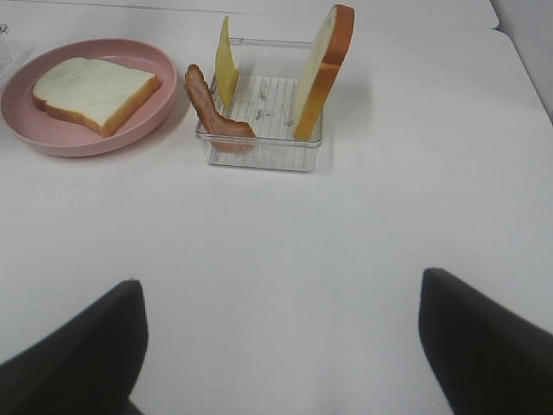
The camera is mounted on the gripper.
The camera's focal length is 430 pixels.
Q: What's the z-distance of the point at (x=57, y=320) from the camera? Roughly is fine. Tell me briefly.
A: It's 15 inches away.
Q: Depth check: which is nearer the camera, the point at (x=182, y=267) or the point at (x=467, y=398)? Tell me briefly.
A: The closer one is the point at (x=467, y=398).
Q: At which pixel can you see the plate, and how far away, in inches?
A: (x=52, y=139), 20 inches
